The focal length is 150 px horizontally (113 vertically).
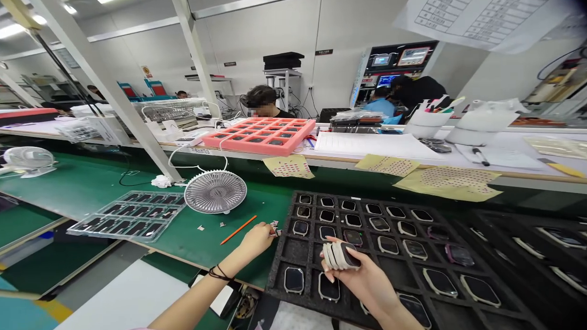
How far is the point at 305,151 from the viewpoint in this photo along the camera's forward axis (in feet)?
1.472

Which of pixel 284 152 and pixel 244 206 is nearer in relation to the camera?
pixel 284 152

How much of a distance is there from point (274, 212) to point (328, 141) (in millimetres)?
369

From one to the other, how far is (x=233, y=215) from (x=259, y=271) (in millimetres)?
213

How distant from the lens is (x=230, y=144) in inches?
17.62

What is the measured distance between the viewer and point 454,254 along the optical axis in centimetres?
39.2

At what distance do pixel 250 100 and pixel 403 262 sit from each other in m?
1.227

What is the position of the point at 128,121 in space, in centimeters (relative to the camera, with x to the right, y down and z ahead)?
(-54.4, -19.2, 42.8)

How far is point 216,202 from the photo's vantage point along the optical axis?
1.323 ft

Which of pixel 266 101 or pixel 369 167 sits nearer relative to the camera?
pixel 369 167

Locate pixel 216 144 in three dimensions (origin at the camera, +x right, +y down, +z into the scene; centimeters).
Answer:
(-25.8, -8.9, 47.4)

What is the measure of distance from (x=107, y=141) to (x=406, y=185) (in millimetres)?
1000

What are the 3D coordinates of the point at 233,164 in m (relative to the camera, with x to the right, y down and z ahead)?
(-0.457, -0.006, 1.088)

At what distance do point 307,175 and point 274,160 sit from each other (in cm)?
12.9

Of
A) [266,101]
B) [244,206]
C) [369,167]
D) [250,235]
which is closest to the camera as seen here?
[250,235]

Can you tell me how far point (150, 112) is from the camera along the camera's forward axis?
60.0 cm

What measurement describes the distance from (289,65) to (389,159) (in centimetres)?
252.3

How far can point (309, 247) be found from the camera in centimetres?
36.7

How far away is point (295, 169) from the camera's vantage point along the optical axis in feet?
1.593

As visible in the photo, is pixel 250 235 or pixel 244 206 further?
pixel 244 206

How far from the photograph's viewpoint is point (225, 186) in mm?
420

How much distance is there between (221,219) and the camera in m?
0.461

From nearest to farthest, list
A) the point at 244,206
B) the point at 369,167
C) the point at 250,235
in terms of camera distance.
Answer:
the point at 250,235
the point at 369,167
the point at 244,206
